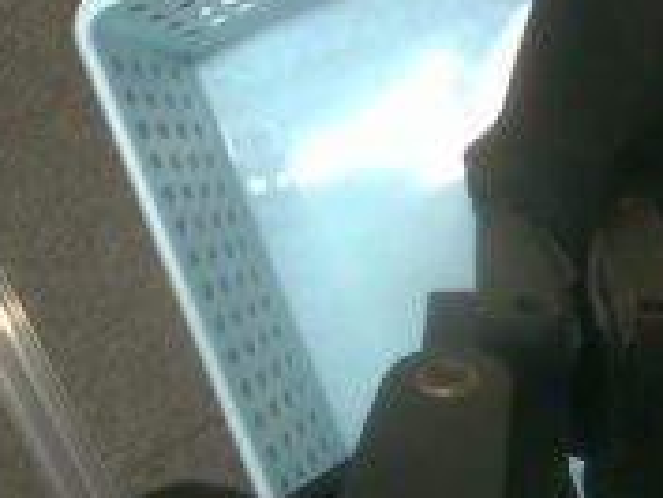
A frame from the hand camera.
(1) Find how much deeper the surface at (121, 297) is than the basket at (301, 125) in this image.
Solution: about 76.9 centimeters
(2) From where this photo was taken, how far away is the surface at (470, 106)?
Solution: about 38.6 centimeters
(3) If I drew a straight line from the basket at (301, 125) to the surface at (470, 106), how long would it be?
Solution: about 8.4 centimeters
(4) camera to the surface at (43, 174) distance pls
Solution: about 118.8 centimeters
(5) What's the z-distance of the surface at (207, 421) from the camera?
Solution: about 116.6 centimeters
